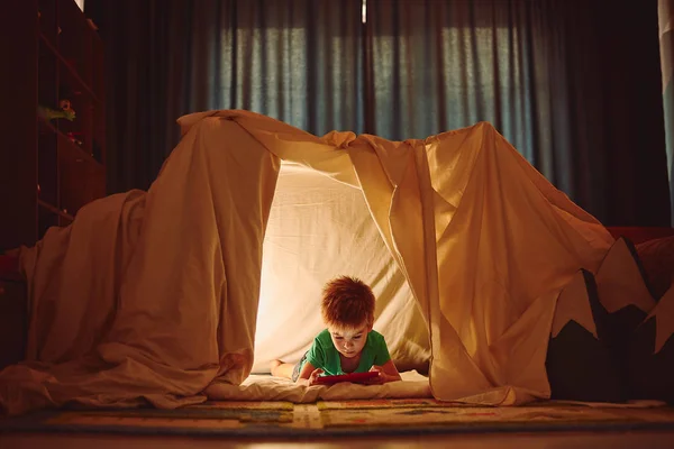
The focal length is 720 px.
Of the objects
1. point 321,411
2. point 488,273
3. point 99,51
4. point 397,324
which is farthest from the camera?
point 99,51

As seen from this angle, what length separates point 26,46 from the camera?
2973mm

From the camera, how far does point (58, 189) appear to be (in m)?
3.60

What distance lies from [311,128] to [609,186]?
185cm

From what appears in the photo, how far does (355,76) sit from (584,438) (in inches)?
130

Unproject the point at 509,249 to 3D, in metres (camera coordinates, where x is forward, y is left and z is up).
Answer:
(2.15, -0.51, -0.08)

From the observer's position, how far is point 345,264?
2.85m

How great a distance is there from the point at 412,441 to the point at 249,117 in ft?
3.90

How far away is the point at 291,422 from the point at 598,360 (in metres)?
0.81

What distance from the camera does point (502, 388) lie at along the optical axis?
6.07 ft

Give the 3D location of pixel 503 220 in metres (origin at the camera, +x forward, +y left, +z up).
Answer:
(2.16, -0.50, 0.01)

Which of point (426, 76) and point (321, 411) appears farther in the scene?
point (426, 76)

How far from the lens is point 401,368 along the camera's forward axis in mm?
2713

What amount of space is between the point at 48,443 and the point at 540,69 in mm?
3893

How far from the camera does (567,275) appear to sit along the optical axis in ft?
6.98

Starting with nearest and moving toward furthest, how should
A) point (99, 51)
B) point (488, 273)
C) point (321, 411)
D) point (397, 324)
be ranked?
point (321, 411)
point (488, 273)
point (397, 324)
point (99, 51)

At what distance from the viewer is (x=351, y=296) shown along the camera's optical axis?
7.41 ft

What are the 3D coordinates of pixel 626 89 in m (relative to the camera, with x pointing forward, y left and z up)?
(4.49, -1.80, 0.84)

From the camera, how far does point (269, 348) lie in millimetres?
2826

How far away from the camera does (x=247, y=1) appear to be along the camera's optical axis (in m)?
4.43

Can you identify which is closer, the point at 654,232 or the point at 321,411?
the point at 321,411

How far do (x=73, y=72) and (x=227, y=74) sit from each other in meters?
1.07

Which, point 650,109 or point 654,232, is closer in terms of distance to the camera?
point 654,232
